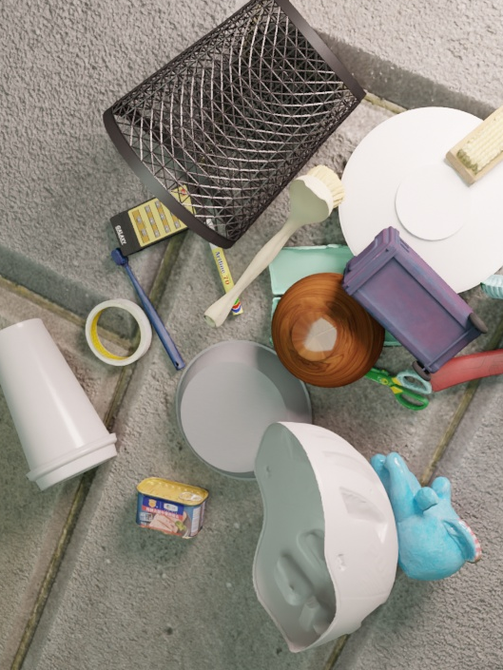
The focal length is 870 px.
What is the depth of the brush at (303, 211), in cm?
109.5
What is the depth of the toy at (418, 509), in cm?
113.2
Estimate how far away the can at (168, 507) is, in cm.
124.7
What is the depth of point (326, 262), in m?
1.094
